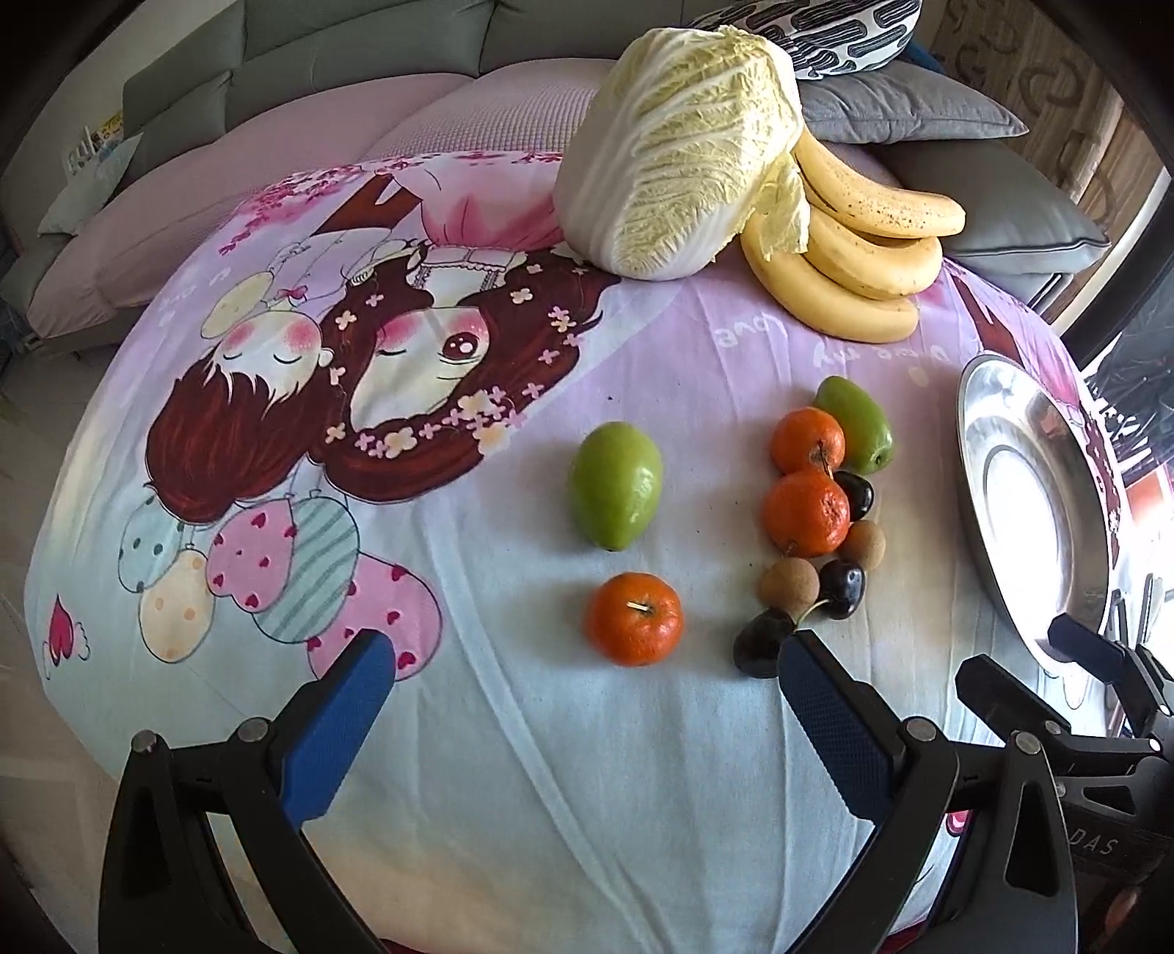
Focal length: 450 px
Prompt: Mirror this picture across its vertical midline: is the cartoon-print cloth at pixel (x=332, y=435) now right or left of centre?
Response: Right

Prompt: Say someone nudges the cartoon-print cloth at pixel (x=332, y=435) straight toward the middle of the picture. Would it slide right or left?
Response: Right

